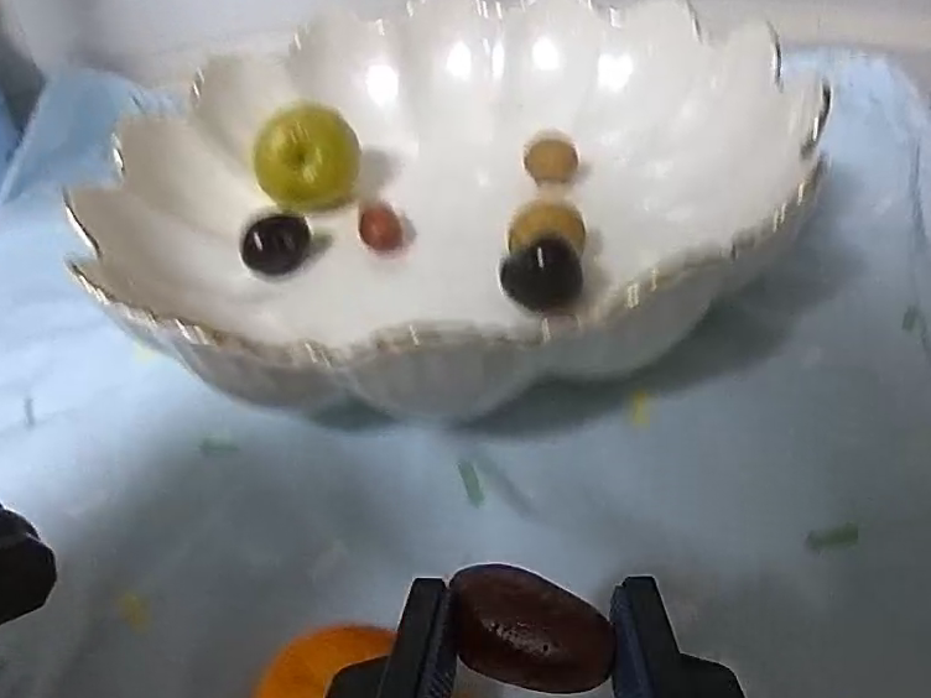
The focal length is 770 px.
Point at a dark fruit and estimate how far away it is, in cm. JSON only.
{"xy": [545, 276], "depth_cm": 24.5}
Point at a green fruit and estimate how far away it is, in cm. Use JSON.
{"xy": [305, 154], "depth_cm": 30.1}
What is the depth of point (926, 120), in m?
0.305
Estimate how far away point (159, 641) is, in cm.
18.8
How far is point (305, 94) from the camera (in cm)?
35.0
